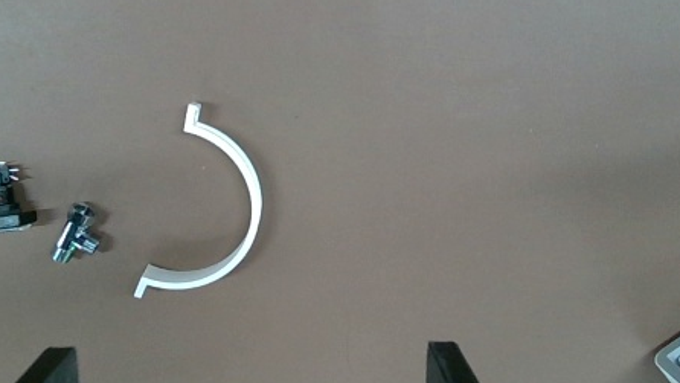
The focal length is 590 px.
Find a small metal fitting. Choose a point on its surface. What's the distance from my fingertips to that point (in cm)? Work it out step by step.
Where the fingertips would meet: at (255, 358), depth ≈ 16.4 cm
Small metal fitting: at (76, 238), depth ≈ 56.4 cm
Forward = object depth - fingertip depth = 56.4 - 16.4 = 40.0 cm
Right of the fingertips ≈ -19.6 cm
Down from the fingertips ≈ 3.7 cm
Total distance = √(forward² + right² + down²) = √(40.0² + (-19.6)² + 3.7²) = 44.7 cm
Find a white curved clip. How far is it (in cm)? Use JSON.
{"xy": [157, 276], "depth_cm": 56.5}
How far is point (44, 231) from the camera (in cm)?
57.6
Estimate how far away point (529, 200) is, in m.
0.557
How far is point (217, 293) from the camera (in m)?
0.581
